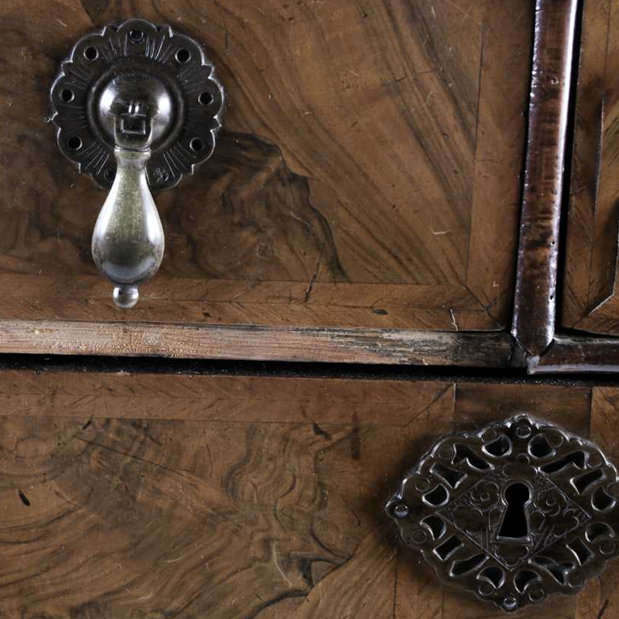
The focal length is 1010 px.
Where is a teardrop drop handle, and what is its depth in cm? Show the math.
Position in the image: (130, 212)
Endpoints: (125, 307), (134, 102)
Size in pixels = √((134 - 125)² + (307 - 102)²) = 205 px
Physical size ≈ 4.9 cm
Depth = focal length · physical size / size in pixels = 1010 · 4.9 / 205 = 24.1 cm
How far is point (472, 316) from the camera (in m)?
0.267
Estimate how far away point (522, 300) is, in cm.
26.3
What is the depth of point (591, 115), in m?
0.254
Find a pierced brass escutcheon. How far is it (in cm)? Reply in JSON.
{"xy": [517, 512], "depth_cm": 27.8}
